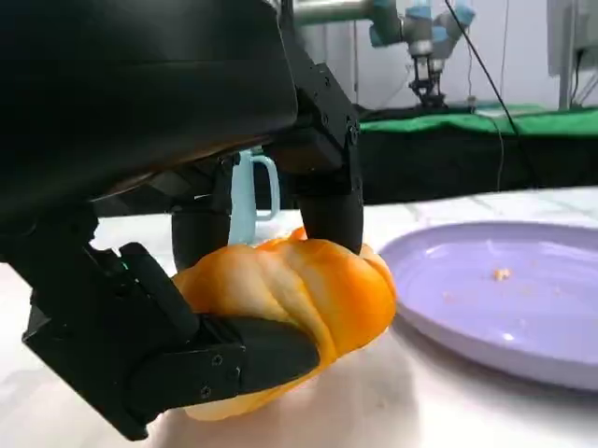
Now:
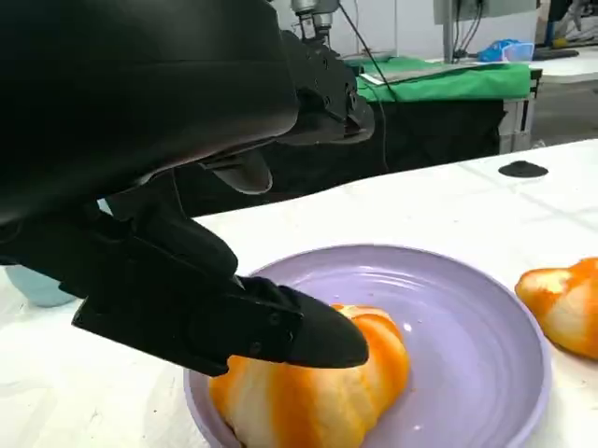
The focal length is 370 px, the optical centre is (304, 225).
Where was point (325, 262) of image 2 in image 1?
[481, 234]
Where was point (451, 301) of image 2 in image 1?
out of view
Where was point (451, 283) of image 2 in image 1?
out of view
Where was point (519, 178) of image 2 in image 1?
out of view
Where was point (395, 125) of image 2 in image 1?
[513, 158]
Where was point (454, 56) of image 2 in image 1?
[571, 107]
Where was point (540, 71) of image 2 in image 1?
out of view
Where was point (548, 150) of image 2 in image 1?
out of view
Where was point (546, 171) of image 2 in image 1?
out of view
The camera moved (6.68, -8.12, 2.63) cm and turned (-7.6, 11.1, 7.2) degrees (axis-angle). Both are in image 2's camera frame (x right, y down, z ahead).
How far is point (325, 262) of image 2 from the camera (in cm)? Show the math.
In image 1: (481, 234)
Lens distortion: small
Corrected for the turn = (481, 234) rotated by (7.6, -11.1, -7.2) degrees = (397, 169)
Shift in y = 169 - 262 = -93 px
Pixels from centre = 169 - 225 = -56 px
Depth = (focal length * move down - pixels from centre * move ahead) / shift = (370 * (-8.12) - (-56) * 2.63) / (-93) = (-3004.4 - (-147.28)) / (-93) = -2857.12 / (-93) = 30.7 cm
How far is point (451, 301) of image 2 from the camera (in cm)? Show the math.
In image 1: out of view, so can't triangulate
Estimated depth ≈ 25.0 cm
